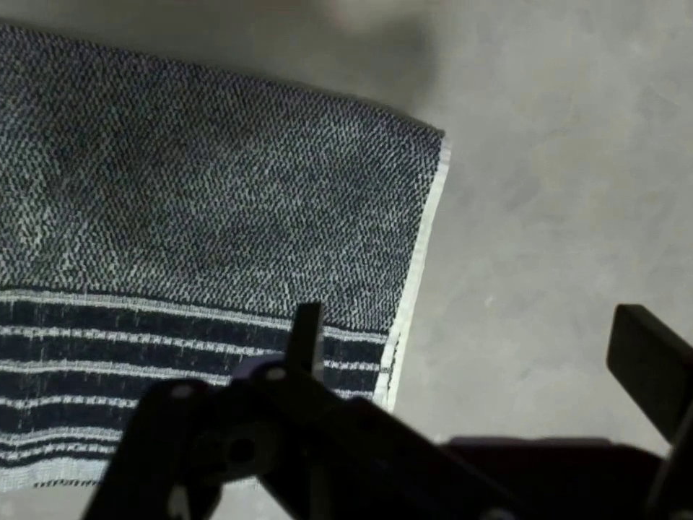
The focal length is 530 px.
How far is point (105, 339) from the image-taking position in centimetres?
29.9

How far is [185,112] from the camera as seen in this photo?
0.29 m

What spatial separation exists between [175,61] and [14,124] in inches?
3.32

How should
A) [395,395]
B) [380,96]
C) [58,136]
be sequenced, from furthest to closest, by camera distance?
1. [395,395]
2. [380,96]
3. [58,136]

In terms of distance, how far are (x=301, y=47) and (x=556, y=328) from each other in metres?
0.26

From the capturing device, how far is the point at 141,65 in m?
0.28

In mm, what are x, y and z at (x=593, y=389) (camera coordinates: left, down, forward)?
(-186, 98, 391)

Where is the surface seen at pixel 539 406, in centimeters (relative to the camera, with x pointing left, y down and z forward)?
(-14.2, 10.8, 38.3)

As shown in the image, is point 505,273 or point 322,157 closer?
point 322,157

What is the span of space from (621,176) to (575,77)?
7.8 cm

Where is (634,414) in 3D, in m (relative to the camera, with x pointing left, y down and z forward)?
(-0.226, 0.121, 0.404)

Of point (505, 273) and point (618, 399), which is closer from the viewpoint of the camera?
point (505, 273)

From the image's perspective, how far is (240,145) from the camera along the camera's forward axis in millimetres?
299

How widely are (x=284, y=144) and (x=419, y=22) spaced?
10.8 centimetres

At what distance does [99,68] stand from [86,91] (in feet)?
0.04

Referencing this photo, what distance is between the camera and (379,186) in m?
0.32

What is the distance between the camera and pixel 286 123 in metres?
0.30

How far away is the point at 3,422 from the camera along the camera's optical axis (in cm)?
29.0

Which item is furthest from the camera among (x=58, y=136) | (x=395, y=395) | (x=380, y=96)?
(x=395, y=395)

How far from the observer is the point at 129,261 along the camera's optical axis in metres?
0.30

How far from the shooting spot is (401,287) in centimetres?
33.3

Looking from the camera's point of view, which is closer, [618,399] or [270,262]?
[270,262]

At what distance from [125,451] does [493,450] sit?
65 mm
